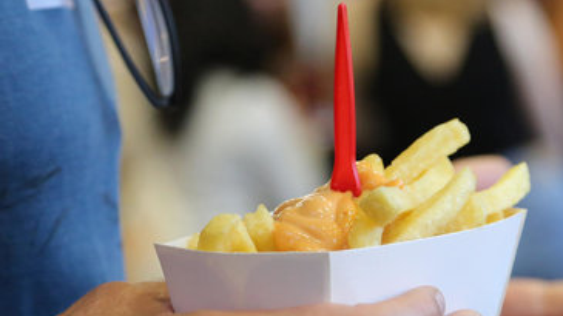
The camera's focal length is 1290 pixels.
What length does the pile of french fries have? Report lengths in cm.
A ruler laid along the pile of french fries would read about 12.6 centimetres.
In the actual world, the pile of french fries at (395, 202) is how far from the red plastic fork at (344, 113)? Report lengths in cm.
The distance of the pile of french fries at (395, 202) from the red plastic fork at (344, 113) is about 3.4 centimetres.
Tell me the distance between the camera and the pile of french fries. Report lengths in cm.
In this image, the depth of the pile of french fries is roughly 43.5 centimetres.
